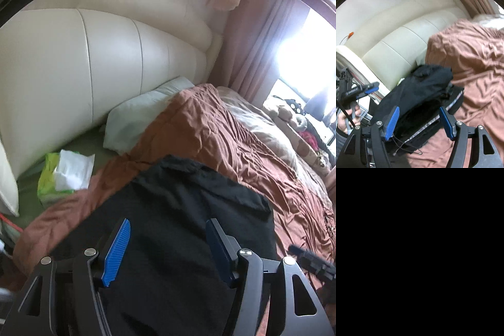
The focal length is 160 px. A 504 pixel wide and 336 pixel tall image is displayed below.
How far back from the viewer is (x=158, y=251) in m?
0.158

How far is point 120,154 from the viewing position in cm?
42.9

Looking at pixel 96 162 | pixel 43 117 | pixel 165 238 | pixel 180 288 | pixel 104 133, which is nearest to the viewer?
pixel 180 288

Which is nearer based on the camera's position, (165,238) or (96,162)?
(165,238)

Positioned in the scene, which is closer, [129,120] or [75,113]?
[75,113]

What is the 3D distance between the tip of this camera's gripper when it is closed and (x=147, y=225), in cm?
6.2

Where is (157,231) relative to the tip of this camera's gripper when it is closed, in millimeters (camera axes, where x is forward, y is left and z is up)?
(48, 11, -32)

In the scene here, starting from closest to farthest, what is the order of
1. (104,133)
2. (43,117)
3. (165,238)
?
(165,238) < (43,117) < (104,133)

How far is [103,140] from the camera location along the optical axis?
45.8 centimetres

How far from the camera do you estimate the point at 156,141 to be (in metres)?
0.411

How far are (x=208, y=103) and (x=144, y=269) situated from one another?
24.36 inches

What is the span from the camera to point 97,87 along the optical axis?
0.340 metres

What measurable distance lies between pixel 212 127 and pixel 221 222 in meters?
0.339

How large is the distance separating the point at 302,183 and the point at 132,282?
1.220m

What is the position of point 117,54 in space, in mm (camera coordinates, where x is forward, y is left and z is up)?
(339, 137, 314)

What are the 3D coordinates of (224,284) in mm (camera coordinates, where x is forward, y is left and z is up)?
(138, -66, -132)

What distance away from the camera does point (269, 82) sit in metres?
1.152

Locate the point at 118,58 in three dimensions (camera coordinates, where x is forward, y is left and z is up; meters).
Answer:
(0.349, 0.137, 0.308)

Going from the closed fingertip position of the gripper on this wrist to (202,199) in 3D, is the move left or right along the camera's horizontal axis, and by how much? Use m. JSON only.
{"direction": "right", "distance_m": 0.052}

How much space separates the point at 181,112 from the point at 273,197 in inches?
20.41

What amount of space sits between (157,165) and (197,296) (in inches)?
8.25

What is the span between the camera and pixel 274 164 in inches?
31.26

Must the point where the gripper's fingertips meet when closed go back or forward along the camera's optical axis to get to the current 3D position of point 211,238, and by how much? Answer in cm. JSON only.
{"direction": "back", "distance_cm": 3.3}

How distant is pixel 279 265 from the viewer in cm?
5.8

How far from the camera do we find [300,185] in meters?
0.767

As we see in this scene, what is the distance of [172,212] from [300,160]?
1626mm

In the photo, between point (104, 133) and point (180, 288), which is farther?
point (104, 133)
